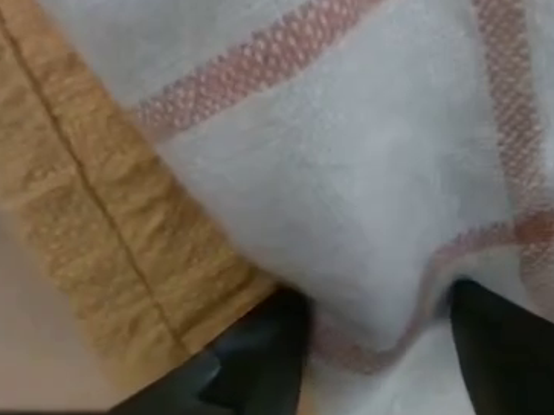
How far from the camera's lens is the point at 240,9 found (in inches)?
2.97

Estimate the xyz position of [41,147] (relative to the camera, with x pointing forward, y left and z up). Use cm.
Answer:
(8.5, 3.7, 1.0)

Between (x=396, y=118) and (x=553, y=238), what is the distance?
1.56 inches

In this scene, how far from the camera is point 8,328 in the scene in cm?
9.4

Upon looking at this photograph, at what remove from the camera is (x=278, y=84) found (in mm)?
78

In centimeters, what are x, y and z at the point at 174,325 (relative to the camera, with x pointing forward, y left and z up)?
(9.4, 1.9, -2.2)

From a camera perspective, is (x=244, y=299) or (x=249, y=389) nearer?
(x=249, y=389)

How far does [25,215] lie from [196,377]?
0.044m

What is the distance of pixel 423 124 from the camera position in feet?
0.276

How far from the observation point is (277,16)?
0.076m

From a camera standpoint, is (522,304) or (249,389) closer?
(249,389)

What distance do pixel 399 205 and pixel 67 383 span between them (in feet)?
0.235

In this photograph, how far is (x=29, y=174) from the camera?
0.280ft

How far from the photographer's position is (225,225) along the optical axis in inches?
3.49

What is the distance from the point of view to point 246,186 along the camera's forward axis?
0.084 metres

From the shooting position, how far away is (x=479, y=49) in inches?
3.17

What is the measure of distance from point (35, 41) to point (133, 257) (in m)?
0.037

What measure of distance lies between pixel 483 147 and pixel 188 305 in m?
0.061

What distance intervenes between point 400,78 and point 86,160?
5.4cm

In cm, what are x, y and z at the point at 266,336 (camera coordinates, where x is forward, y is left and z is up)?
(7.7, 0.1, -2.0)
